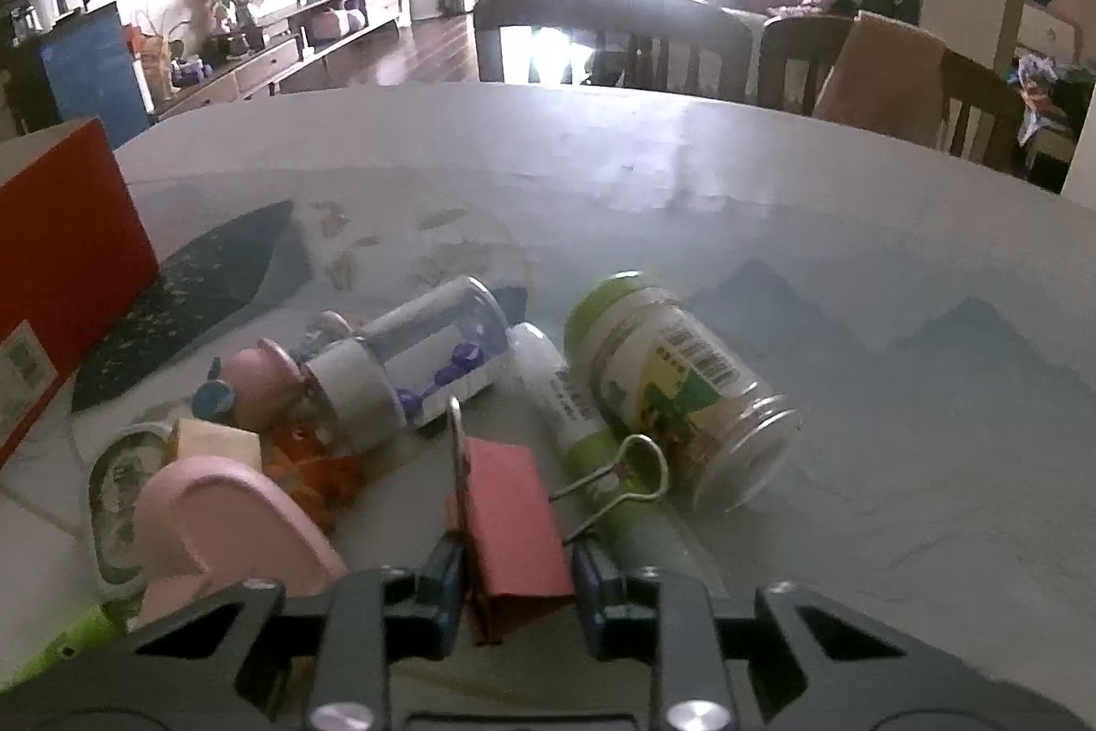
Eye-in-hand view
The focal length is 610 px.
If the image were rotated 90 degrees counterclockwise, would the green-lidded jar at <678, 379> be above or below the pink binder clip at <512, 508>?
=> Above
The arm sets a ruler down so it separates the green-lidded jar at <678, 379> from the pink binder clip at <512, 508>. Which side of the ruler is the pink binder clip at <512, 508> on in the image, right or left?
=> Left
